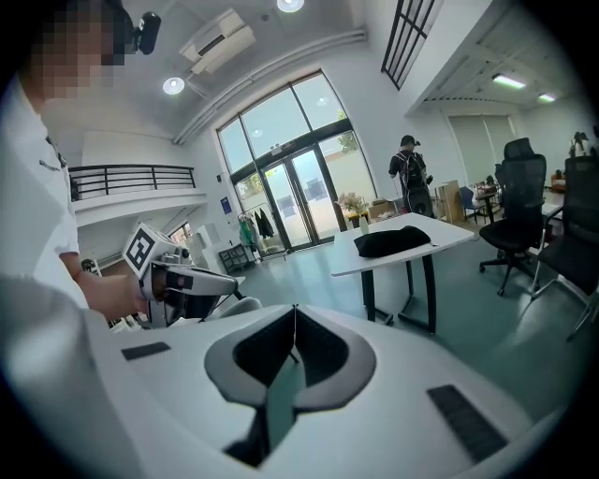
Measure the spot at pixel (343, 210) to the spot at pixel (383, 147), straight line.
1) 6 ft
2) 3 ft
-> 1
Find the depth of the spot at pixel (298, 264).
1) 10 ft
2) 5 ft
-> 1
Estimate depth: the spot at pixel (188, 239).
1) 13 ft
2) 21 ft
-> 1
whether the spot at pixel (357, 128) is farther from the viewer than the spot at pixel (308, 140)
1) No
2) Yes
-> 1
Looking at this photo, what's the depth of the spot at pixel (383, 147)?
1) 28 ft
2) 8 ft
3) 15 ft
-> 2
